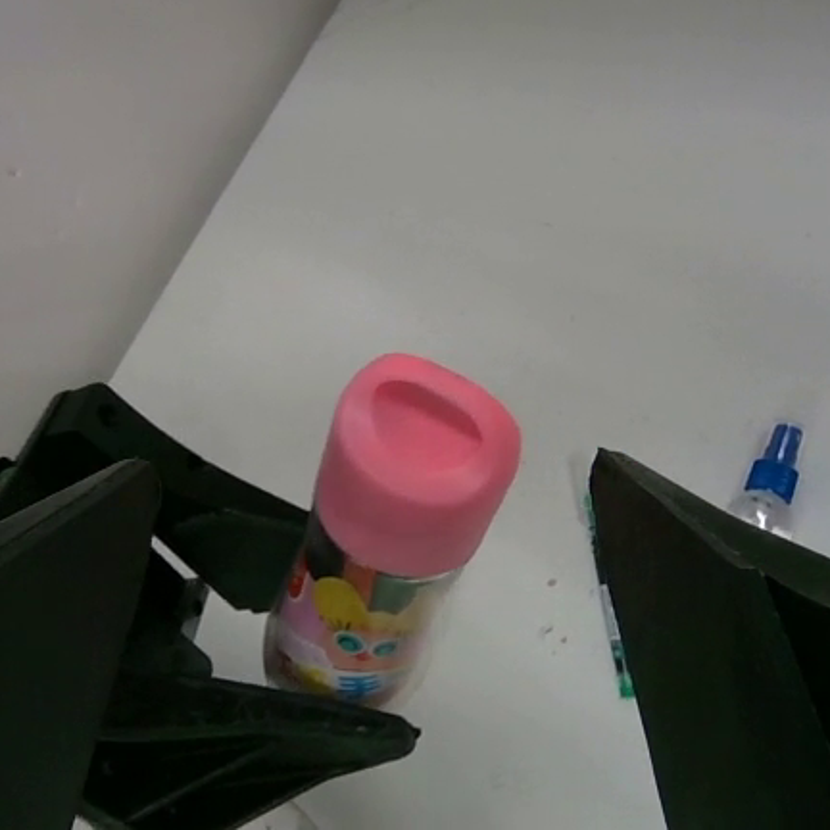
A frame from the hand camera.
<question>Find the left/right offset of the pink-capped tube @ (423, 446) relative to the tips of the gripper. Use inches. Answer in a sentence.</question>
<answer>Measured sideways from the fingers, the position of the pink-capped tube @ (423, 446) is 0.4in right.</answer>
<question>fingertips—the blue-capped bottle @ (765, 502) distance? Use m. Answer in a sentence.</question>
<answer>The Euclidean distance from the gripper fingertips to the blue-capped bottle @ (765, 502) is 0.298m.</answer>
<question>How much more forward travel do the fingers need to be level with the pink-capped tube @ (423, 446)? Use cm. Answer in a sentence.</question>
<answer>The forward distance from the fingertips along the approach axis to the pink-capped tube @ (423, 446) is 1.2cm.</answer>
